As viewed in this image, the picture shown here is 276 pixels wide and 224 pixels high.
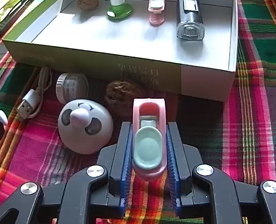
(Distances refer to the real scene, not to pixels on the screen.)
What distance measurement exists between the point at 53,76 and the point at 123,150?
149 mm

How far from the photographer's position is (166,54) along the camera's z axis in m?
0.20

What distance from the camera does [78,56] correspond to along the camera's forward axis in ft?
0.57

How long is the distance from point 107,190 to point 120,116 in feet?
0.31

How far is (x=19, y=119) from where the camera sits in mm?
188

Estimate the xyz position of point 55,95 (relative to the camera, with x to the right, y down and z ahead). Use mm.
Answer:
(-78, -13, 197)

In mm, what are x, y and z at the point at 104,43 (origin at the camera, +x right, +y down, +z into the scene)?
(-37, -73, 225)

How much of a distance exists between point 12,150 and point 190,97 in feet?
0.53

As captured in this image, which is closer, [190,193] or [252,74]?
[190,193]

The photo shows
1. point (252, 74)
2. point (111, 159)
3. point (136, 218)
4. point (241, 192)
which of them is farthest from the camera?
point (252, 74)

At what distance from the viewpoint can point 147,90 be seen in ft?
0.59

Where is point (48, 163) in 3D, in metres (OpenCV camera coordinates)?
(-0.070, 0.042, 0.160)

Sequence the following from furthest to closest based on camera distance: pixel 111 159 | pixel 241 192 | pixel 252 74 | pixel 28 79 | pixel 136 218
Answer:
pixel 28 79
pixel 252 74
pixel 136 218
pixel 111 159
pixel 241 192

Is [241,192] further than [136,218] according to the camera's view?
No

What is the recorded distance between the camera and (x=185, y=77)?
152mm

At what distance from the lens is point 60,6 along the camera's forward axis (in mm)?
278

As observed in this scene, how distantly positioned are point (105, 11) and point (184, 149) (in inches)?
9.01

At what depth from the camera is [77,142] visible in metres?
0.15

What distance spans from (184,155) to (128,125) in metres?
0.04

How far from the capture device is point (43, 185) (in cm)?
15.0

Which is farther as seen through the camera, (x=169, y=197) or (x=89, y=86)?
(x=89, y=86)

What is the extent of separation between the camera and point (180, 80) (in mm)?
157

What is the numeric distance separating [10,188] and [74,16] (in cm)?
22.7
